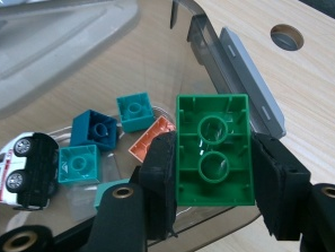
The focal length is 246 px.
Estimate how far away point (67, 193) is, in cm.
22.9
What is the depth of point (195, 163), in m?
0.10
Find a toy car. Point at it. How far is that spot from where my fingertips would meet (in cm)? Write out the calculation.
Where the fingertips would meet: at (211, 149), depth ~ 11.2 cm
Toy car: at (22, 169), depth ~ 19.0 cm
Ahead = object depth - fingertip depth = 19.0 - 11.2 = 7.8 cm
Right of the fingertips ~ -14.2 cm
Down from the fingertips ~ 2.0 cm
Total distance = sqrt(ahead**2 + right**2 + down**2) = sqrt(7.8**2 + (-14.2)**2 + 2.0**2) = 16.3 cm
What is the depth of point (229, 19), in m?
0.35
